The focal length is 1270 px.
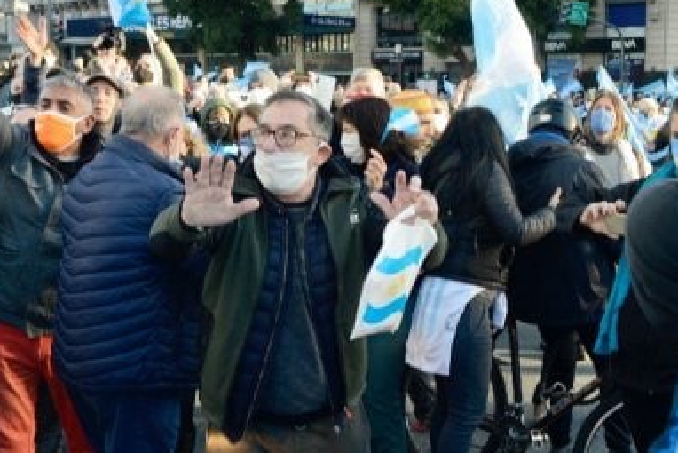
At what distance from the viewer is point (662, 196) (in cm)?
290

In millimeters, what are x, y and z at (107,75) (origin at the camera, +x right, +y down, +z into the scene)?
(-1239, -806, 6787)

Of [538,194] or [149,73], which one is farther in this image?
[149,73]

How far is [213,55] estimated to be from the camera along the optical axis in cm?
7509

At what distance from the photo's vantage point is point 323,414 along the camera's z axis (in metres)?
3.76

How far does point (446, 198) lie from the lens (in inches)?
218

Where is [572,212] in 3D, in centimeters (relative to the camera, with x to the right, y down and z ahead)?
(111, -7, 605)

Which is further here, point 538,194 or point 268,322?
point 538,194

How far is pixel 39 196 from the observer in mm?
4966

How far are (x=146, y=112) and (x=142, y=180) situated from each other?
0.27m

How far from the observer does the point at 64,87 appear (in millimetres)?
5130

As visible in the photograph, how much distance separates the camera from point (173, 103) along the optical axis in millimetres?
4577

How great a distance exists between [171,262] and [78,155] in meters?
1.14

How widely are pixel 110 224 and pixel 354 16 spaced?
2877 inches

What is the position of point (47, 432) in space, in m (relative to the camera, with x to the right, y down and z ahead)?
(-1.30, 0.92, 5.61)

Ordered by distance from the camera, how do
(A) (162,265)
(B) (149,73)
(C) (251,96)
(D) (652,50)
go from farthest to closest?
(D) (652,50) → (C) (251,96) → (B) (149,73) → (A) (162,265)

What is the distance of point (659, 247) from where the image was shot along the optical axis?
285 centimetres

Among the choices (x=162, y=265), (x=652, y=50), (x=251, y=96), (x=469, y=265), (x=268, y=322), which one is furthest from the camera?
(x=652, y=50)

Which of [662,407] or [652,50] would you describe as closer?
[662,407]

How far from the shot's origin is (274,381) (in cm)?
370

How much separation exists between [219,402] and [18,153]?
5.78ft

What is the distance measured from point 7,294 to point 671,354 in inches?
98.5

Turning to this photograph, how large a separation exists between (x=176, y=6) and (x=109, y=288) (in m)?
70.4
